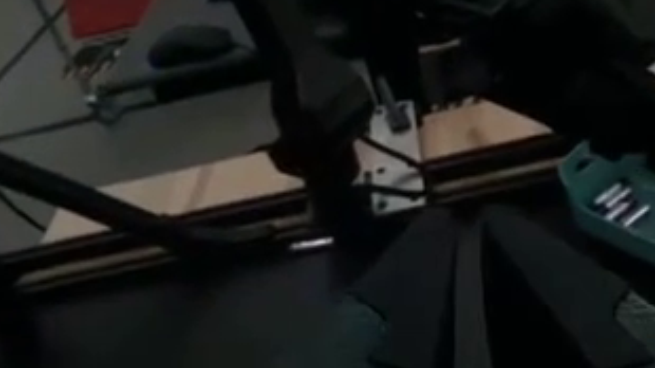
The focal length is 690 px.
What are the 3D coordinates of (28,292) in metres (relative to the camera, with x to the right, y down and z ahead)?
(-0.295, 0.106, 0.729)

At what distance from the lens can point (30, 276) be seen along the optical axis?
74.6 cm

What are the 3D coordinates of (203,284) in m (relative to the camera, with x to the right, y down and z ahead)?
(-0.114, 0.092, 0.673)

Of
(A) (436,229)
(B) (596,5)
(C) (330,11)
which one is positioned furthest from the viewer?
(C) (330,11)

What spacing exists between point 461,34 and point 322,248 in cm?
31.3

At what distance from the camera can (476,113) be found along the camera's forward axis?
2.534ft

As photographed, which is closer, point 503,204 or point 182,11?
point 503,204

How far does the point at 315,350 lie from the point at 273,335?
0.547 meters

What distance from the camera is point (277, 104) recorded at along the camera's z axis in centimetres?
59.6

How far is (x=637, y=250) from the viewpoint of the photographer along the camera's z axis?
0.529 meters

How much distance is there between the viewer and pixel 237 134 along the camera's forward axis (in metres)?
2.532

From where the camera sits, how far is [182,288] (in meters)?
0.680

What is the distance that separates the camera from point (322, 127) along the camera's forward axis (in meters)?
0.577

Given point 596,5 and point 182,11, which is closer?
point 596,5

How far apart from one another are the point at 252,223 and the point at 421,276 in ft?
2.127

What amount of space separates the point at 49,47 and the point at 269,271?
3502 millimetres

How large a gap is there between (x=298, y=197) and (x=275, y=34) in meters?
0.210

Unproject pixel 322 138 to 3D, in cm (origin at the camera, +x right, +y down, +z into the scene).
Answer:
(-0.3, -3.9, 58.6)

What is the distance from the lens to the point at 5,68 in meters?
3.506

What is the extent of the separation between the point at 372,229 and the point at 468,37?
291mm

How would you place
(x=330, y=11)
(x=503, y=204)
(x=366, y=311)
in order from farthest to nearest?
(x=330, y=11) → (x=503, y=204) → (x=366, y=311)

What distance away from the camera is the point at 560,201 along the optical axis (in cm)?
61.3

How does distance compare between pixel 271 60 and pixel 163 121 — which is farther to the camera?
pixel 163 121
